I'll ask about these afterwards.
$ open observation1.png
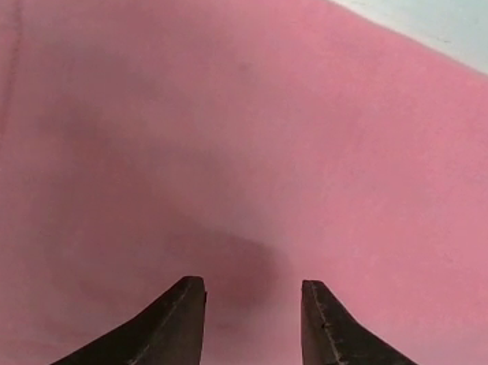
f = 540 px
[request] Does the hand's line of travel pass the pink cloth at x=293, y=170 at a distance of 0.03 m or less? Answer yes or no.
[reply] Yes.
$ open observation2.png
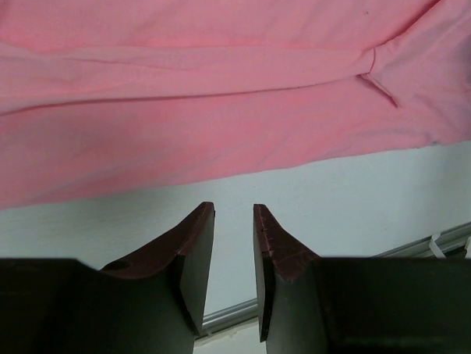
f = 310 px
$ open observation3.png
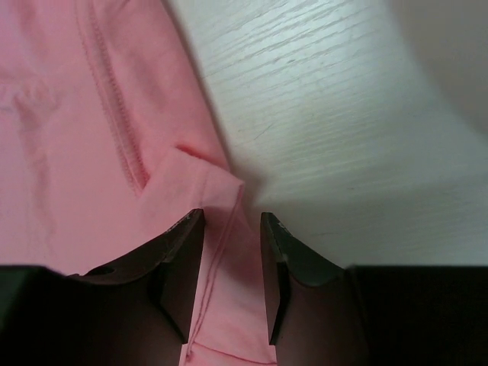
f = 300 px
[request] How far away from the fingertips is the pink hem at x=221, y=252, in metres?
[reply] I'd put it at 0.028 m.
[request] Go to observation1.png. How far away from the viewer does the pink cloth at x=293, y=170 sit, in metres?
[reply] Looks like 0.174 m.
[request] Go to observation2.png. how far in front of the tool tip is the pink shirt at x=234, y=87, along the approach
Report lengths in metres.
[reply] 0.112 m.
